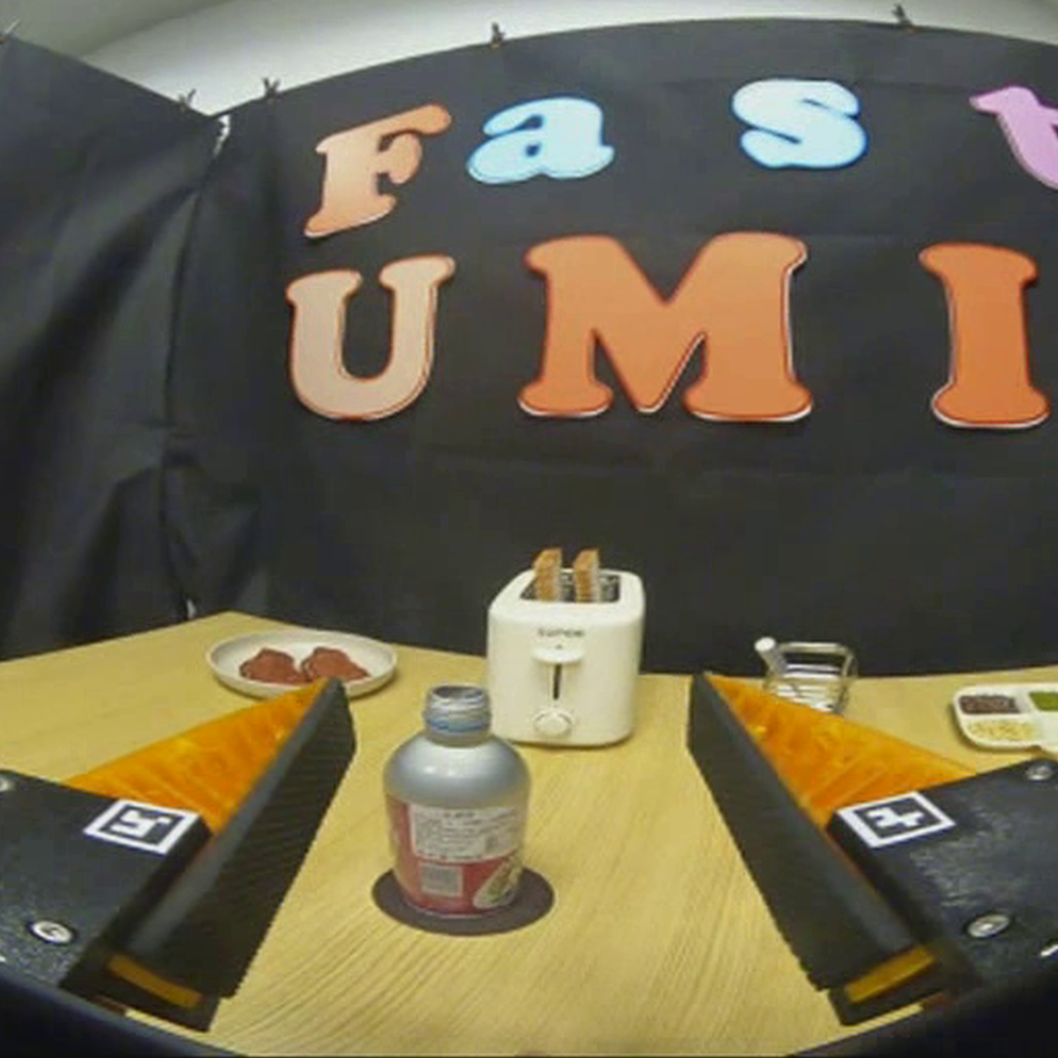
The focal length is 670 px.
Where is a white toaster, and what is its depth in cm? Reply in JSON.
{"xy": [569, 647], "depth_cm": 50.5}
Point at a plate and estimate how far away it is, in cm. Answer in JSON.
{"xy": [293, 641], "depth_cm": 81.4}
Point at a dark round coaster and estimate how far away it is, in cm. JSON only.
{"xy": [532, 904], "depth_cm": 29.9}
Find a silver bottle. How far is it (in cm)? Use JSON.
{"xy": [457, 770], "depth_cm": 26.9}
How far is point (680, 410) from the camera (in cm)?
79.8
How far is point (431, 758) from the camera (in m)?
0.273
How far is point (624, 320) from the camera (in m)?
0.823
